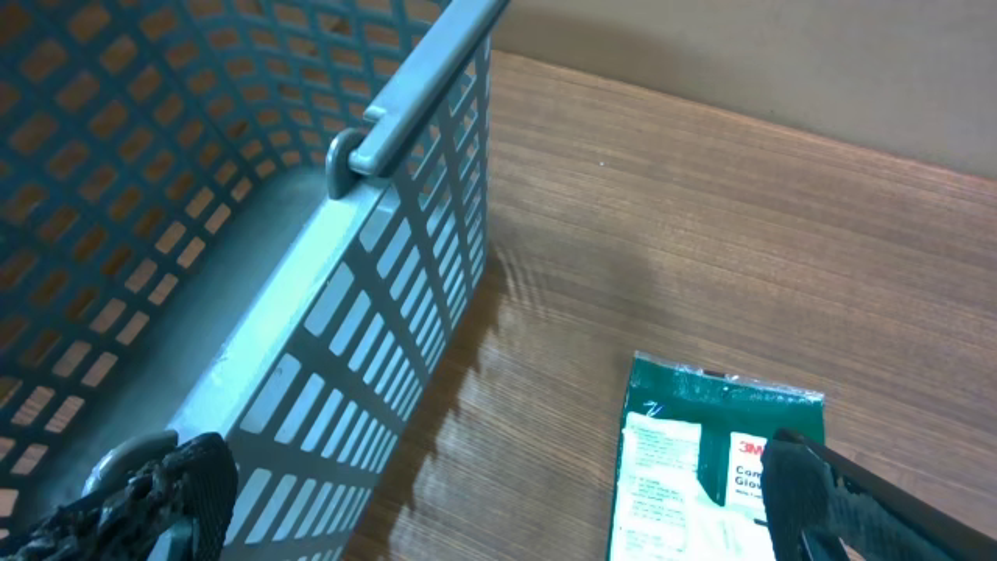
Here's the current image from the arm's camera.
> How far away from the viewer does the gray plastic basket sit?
~0.458 m
